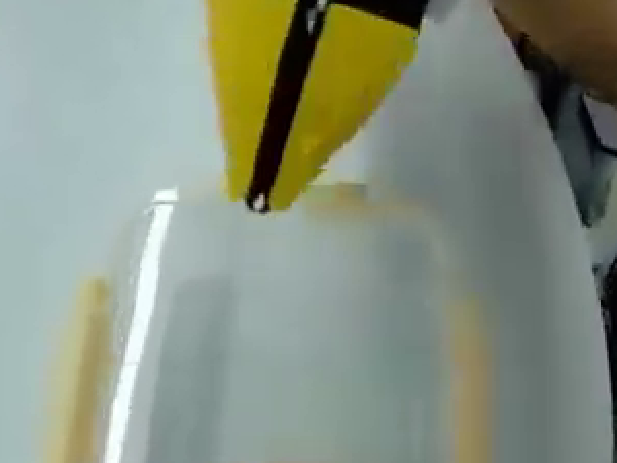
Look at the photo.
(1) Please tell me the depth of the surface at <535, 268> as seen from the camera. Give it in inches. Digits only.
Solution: 9.7
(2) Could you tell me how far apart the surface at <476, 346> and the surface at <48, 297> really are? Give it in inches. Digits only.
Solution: 9.6
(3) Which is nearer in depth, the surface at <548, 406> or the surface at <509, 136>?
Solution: surface at <548, 406>
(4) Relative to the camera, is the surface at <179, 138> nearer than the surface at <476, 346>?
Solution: No.
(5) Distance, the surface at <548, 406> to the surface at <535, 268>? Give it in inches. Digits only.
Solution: 3.3
